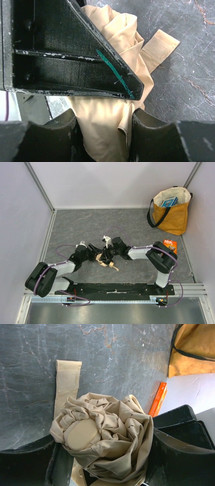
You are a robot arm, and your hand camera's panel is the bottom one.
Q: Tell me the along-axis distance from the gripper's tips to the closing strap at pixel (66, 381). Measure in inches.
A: 1.1
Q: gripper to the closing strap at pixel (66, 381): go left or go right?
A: left
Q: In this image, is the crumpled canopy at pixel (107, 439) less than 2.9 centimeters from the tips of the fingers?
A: no
